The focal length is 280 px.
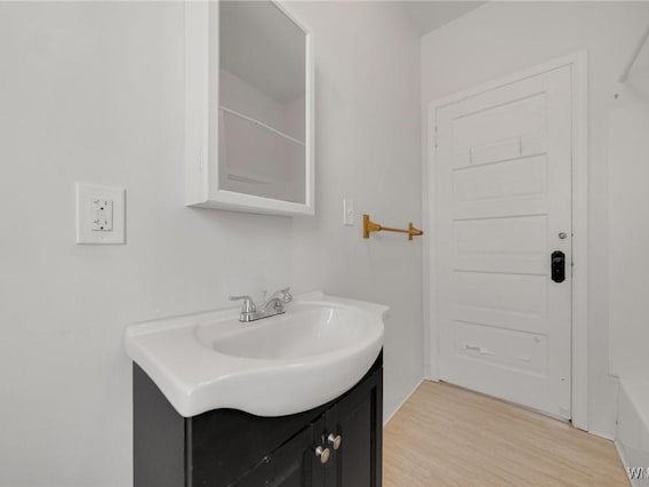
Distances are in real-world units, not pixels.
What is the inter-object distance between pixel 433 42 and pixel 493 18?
0.37 m

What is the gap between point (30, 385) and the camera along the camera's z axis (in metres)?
0.55

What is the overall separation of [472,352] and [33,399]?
2.05 m

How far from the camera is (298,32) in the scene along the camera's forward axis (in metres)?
0.97

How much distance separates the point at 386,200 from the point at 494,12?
1.43 meters

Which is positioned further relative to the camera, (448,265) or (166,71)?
(448,265)

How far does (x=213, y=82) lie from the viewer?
71 centimetres

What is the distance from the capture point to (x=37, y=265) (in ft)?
1.80

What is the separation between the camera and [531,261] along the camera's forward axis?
5.25 feet

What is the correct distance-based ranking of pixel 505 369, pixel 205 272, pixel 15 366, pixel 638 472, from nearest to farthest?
pixel 15 366 < pixel 205 272 < pixel 638 472 < pixel 505 369

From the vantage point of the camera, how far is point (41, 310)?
56cm

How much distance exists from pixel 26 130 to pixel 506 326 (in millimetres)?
2186

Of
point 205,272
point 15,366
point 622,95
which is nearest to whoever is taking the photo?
point 15,366

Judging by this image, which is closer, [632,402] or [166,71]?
[166,71]

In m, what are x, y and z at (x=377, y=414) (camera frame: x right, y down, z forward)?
(0.16, 0.52, 0.83)

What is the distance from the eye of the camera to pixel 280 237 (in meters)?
1.00

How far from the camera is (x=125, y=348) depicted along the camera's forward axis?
0.65m

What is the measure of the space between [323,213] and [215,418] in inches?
33.8

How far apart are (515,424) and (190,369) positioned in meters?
1.81

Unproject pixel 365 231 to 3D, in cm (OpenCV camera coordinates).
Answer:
(21, -6, 139)

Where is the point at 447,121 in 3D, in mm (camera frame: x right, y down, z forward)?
(866, -853, 1908)

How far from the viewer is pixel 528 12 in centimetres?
162
